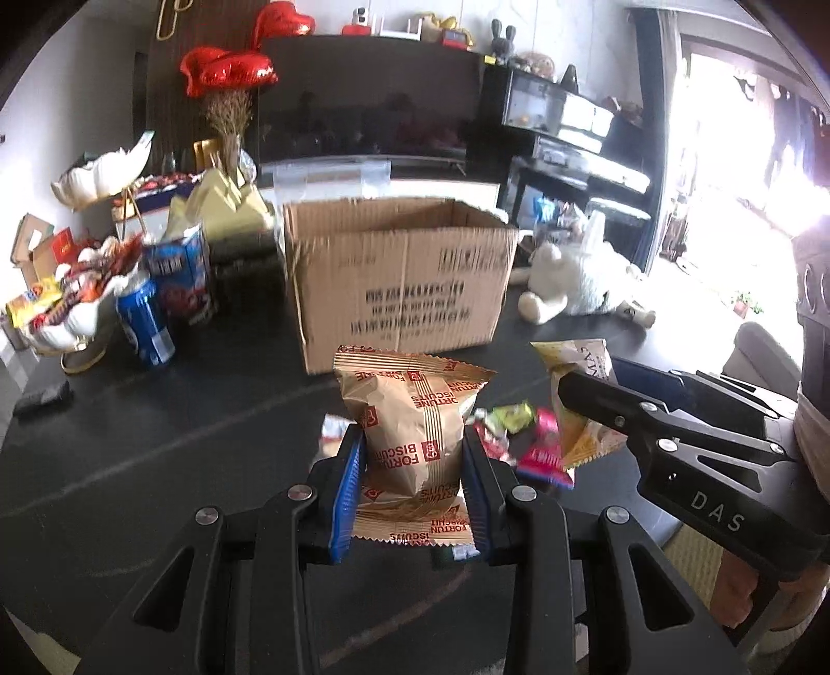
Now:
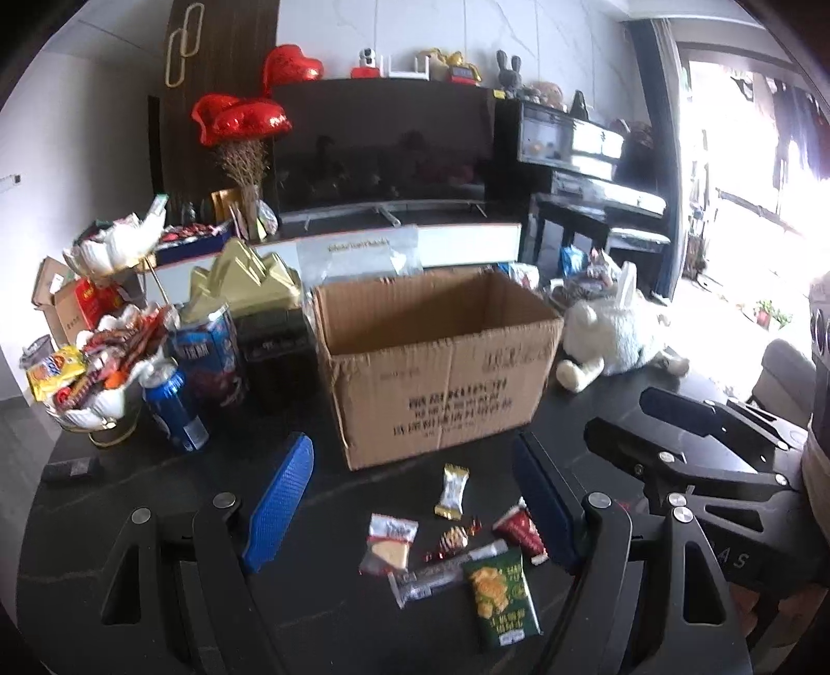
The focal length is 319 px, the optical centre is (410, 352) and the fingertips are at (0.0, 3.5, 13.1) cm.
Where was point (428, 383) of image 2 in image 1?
[385, 275]
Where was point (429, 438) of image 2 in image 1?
[386, 342]
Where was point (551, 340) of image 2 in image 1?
[507, 250]
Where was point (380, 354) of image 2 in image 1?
[339, 238]
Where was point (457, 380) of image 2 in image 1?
[413, 277]
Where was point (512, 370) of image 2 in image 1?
[469, 275]
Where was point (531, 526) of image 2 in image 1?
[486, 435]
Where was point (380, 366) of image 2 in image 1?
[338, 251]
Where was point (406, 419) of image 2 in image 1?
[363, 316]
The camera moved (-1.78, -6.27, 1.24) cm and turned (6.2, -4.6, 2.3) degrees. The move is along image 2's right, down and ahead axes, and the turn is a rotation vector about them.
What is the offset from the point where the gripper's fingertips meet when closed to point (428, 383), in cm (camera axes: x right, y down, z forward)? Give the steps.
Same point in image 1: (385, 275)
Lens distortion: small
Without the rotation = (385, 275) rotated by (-6.2, 4.6, -2.3) degrees = (409, 311)
Disparity in y = 311 - 383 = -72 px
Pixels from centre = 311 - 352 = -41 px
Depth = (focal length * move down - pixels from centre * move ahead) / disparity = (319 * (-6.27) - (-41) * 1.24) / (-72) = (-2000.13 - (-50.84)) / (-72) = -1949.29 / (-72) = 27.1 cm
Right of the camera = (x - centre x) * depth / focal length = (428 - 410) * 27.1 / 319 = 1.5 cm
Down from the camera = (y - centre y) * depth / focal length = (383 - 352) * 27.1 / 319 = 2.6 cm
Offset = (right, down, depth) - fingertips = (1.5, 2.6, 27.1) - (0.0, 3.5, 13.1) = (1.5, -0.9, 14.0) cm
Between the fingers? no
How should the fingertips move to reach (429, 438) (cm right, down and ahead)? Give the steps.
Same point in image 1: (386, 342)
Lens distortion: small
Without the rotation = (386, 342) rotated by (-6.2, 4.6, -2.3) degrees = (412, 377)
Disparity in y = 377 - 438 = -61 px
Pixels from centre = 377 - 352 = 25 px
Depth = (focal length * move down - pixels from centre * move ahead) / disparity = (319 * (-6.27) - 25 * 1.24) / (-61) = (-2000.13 - 31) / (-61) = -2031.13 / (-61) = 33.3 cm
Right of the camera ~ 2.0 cm
Down from the camera ~ 9.2 cm
Offset = (right, down, depth) - fingertips = (2.0, 9.2, 33.3) - (0.0, 3.5, 13.1) = (2.0, 5.7, 20.2) cm
Between the fingers? no
